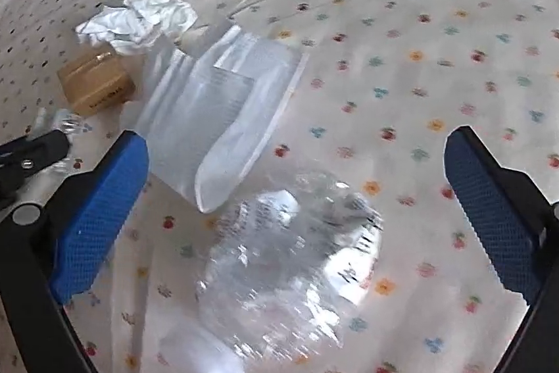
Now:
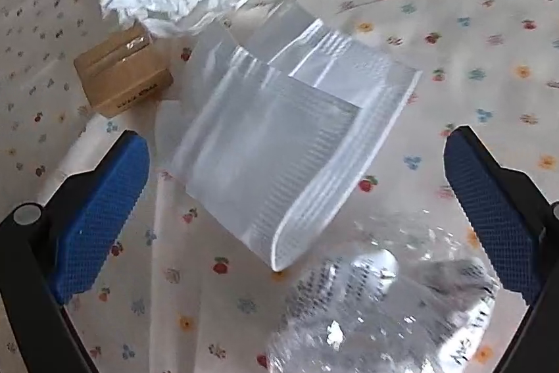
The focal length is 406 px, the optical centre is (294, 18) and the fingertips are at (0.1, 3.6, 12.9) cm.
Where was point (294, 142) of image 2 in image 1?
[212, 111]
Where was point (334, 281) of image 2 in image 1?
[246, 216]
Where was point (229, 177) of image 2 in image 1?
[169, 147]
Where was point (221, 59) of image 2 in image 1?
[164, 60]
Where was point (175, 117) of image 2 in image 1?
[134, 111]
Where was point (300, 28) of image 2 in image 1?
[221, 33]
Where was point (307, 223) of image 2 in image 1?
[224, 173]
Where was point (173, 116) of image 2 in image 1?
[133, 111]
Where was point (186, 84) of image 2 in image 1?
[141, 84]
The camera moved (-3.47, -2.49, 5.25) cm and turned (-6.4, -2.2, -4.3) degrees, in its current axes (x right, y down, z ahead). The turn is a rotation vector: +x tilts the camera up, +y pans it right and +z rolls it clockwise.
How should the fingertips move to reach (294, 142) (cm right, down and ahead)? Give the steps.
Match in image 1: (212, 111)
Lens distortion: small
Corrected for the turn = (212, 111) rotated by (6.4, 2.2, 4.3) degrees = (225, 58)
Parallax in y = 58 - 142 = -84 px
Pixels from centre = 58 - 18 = 40 px
Depth = (focal length · move down - pixels from centre · move ahead) / parallax = (406 · (-2.49) - 40 · 5.25) / (-84) = (-1010.94 - 210) / (-84) = -1220.94 / (-84) = 14.5 cm
Right of the camera ≈ 0.0 cm
Down from the camera ≈ 4.6 cm
Offset = (right, down, depth) - fingertips = (0.0, 4.6, 14.5) - (0.1, 3.6, 12.9) = (-0.1, 1.0, 1.6) cm
Between the fingers? maybe
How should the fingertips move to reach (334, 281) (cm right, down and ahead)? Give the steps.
Match in image 1: (246, 216)
Lens distortion: too large to triangulate
Estimated depth ≈ 11.8 cm
Right of the camera ≈ 1.4 cm
Down from the camera ≈ 9.0 cm
Offset = (right, down, depth) - fingertips = (1.4, 9.0, 11.8) - (0.1, 3.6, 12.9) = (1.3, 5.4, -1.1) cm
Between the fingers? no
